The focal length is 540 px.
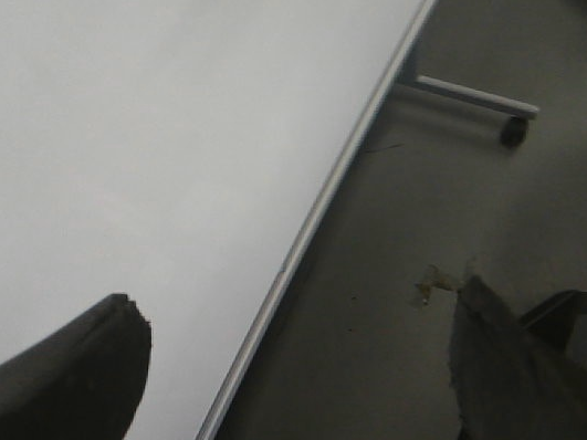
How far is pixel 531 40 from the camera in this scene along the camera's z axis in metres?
1.287

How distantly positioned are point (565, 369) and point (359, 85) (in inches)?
19.32

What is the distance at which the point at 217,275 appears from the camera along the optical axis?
452 mm

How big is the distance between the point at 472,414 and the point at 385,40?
51.4cm

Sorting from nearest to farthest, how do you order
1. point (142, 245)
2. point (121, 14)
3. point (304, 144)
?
1. point (121, 14)
2. point (142, 245)
3. point (304, 144)

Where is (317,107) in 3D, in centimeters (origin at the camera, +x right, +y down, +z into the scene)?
(2.3, -10.6, 50.9)

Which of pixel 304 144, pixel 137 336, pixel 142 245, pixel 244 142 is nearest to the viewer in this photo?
pixel 137 336

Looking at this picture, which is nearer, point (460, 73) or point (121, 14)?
point (121, 14)

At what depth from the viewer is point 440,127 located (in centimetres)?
125.2

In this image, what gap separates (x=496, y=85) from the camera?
125.7cm

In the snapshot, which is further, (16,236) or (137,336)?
(16,236)

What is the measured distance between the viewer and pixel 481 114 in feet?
4.074

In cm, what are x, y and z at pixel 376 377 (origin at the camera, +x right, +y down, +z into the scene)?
(16.4, 31.1, 107.8)

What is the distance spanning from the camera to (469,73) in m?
1.284

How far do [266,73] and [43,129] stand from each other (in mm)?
190

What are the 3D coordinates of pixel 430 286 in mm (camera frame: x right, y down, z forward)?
(283, 138, 1118)

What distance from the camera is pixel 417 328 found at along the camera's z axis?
1.093 metres

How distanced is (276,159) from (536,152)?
88.6 cm

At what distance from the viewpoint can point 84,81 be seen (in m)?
0.364

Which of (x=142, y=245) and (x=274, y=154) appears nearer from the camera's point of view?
(x=142, y=245)

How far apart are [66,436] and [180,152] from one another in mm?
347

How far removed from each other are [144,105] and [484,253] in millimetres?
897

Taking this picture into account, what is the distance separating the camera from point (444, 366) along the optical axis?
1056 millimetres
